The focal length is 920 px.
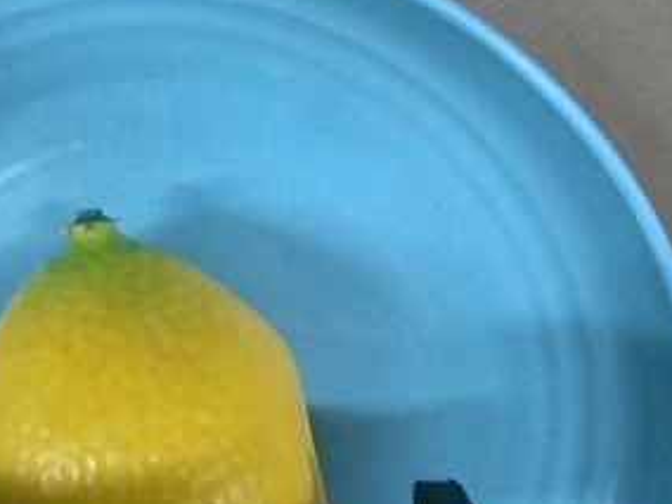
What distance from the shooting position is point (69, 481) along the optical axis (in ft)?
0.422

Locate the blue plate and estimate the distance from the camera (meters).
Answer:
[157, 65], 0.162 meters

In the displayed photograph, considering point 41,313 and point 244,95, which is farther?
point 244,95

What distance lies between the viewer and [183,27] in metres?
0.158

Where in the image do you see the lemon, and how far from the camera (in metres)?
[147, 479], 0.129 metres

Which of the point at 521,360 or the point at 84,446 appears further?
the point at 521,360

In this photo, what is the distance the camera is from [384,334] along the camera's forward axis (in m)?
0.180

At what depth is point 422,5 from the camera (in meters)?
0.144

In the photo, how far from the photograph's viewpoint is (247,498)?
0.135 metres

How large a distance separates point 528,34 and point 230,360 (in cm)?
8.2

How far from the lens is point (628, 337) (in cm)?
17.0

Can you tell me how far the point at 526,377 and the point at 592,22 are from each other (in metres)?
0.066

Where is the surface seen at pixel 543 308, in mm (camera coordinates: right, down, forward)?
(37, 10, 174)

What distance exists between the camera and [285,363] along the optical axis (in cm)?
15.3

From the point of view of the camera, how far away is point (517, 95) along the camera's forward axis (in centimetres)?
15.5

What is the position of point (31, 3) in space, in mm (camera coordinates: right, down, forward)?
(-54, -44, 155)

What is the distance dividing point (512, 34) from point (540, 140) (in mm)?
24
